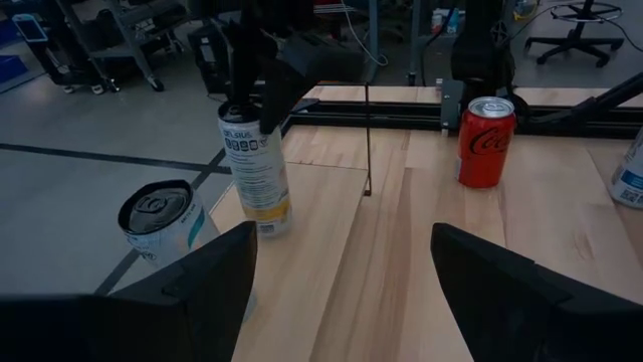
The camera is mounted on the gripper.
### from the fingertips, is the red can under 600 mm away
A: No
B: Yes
B: Yes

